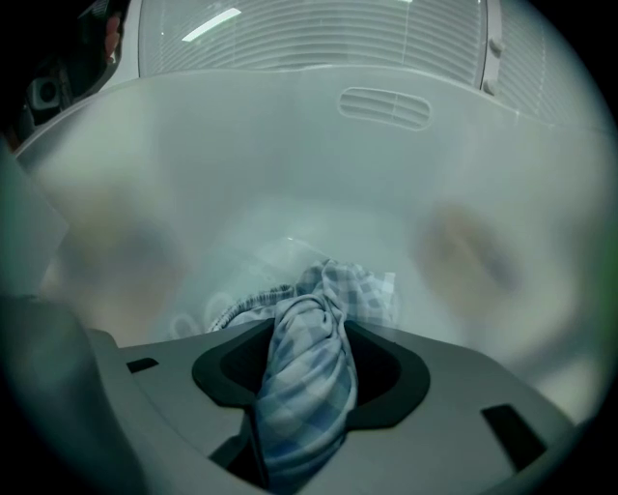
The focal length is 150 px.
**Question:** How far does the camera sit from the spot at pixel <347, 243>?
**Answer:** 29 cm

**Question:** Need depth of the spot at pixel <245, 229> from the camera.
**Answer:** 32 cm

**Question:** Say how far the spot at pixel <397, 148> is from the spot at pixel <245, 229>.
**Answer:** 37 cm

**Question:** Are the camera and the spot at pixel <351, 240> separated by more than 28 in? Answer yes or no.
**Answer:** No

